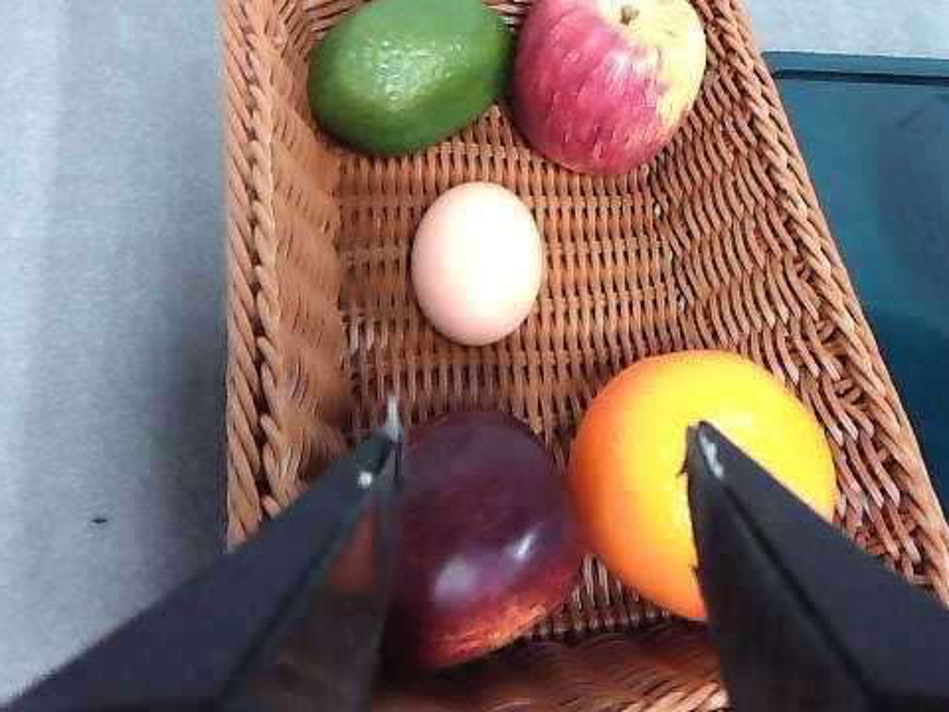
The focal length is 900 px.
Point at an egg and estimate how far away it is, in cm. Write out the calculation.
Position in the image: (479, 246)
Endpoints: (477, 182), (477, 345)
Span in the image = 345 - 182 = 163 px
True span ~ 5.5 cm
Depth = focal length * true span / span in the image = 900 * 5.5 / 163 = 30.4 cm
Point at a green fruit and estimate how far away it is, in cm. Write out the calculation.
Position in the image: (408, 70)
Endpoints: (315, 115), (502, 21)
Span in the image = sqrt((502 - 315)**2 + (115 - 21)**2) = 209 px
True span ~ 7.6 cm
Depth = focal length * true span / span in the image = 900 * 7.6 / 209 = 32.7 cm
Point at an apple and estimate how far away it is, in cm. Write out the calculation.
Position in the image: (611, 54)
Endpoints: (523, 30), (687, 112)
Span in the image = sqrt((687 - 523)**2 + (112 - 30)**2) = 183 px
True span ~ 6.7 cm
Depth = focal length * true span / span in the image = 900 * 6.7 / 183 = 33.0 cm
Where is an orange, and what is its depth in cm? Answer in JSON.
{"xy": [629, 485], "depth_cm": 24.7}
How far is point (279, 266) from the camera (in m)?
0.25
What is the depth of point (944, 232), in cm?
41.6
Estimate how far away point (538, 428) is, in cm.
30.3
